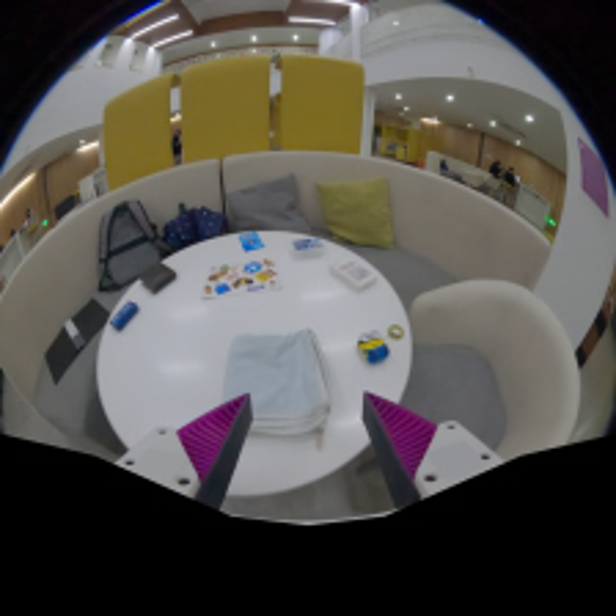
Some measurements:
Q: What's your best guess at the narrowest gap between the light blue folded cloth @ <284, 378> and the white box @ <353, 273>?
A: 0.194 metres
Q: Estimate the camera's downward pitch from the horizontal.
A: 45 deg
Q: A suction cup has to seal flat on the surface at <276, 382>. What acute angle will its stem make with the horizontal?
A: 88 deg
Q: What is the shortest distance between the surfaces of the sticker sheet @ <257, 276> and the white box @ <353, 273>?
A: 0.138 metres
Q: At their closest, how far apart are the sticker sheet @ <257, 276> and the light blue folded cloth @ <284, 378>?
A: 0.155 metres
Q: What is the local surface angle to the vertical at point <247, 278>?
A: 88 deg
